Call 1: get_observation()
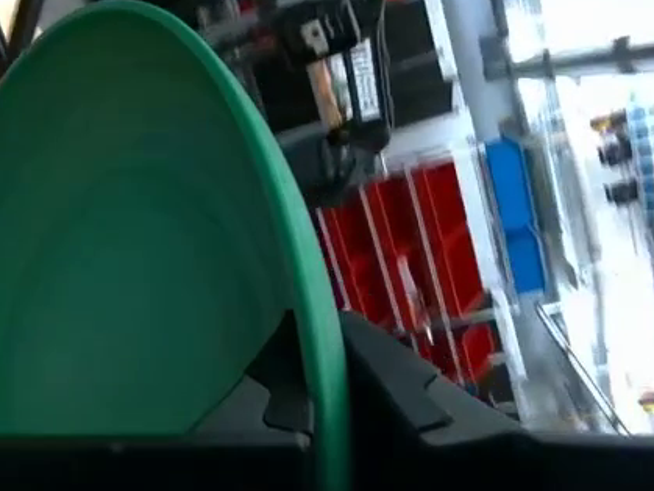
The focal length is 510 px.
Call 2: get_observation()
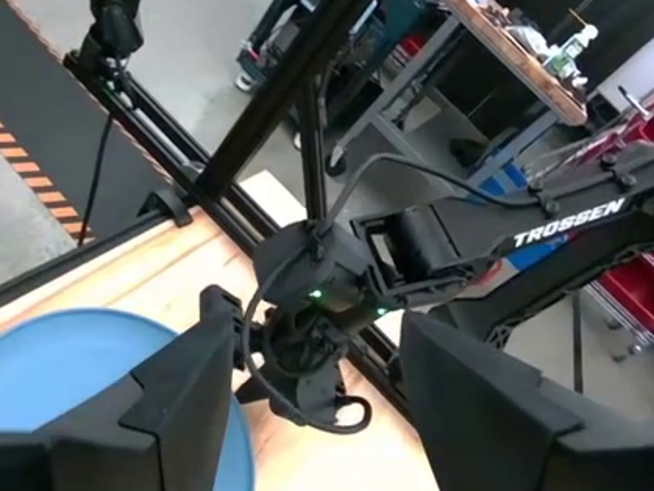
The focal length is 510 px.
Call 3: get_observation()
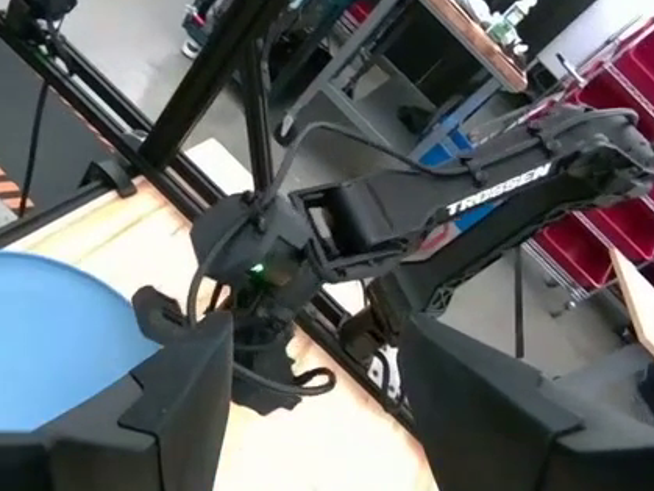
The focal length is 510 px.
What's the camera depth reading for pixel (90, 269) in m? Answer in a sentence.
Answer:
I'd say 0.50 m.
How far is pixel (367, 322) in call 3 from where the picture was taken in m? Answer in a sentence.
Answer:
Its depth is about 0.65 m.
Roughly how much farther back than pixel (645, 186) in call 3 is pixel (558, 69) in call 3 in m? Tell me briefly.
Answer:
By about 3.04 m.
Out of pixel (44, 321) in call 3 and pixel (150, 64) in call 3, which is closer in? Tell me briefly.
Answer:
Closer: pixel (44, 321) in call 3
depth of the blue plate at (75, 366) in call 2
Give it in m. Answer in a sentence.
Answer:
It's 0.43 m away.
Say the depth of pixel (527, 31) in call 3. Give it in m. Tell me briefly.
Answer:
Roughly 3.62 m from the viewpoint.
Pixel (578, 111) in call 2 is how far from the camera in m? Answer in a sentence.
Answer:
Its depth is about 2.06 m.
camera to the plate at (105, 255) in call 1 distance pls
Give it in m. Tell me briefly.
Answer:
About 0.17 m from the camera.
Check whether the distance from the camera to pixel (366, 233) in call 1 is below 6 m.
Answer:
Yes.
